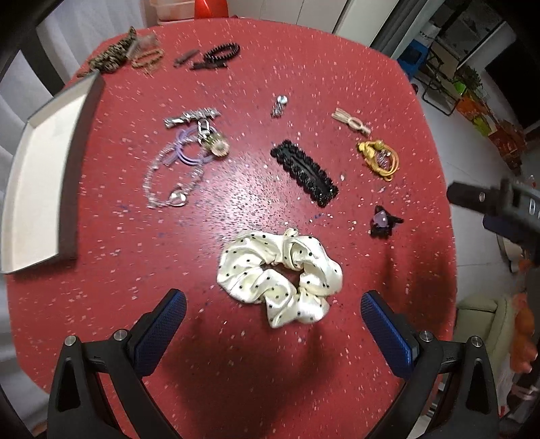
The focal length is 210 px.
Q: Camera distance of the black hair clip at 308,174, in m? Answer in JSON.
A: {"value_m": 0.209}
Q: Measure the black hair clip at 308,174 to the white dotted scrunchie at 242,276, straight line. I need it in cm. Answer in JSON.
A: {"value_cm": 12.1}
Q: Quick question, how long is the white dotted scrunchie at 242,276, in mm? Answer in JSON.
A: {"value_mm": 100}
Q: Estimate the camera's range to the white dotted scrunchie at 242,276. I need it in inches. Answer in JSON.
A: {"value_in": 6.7}
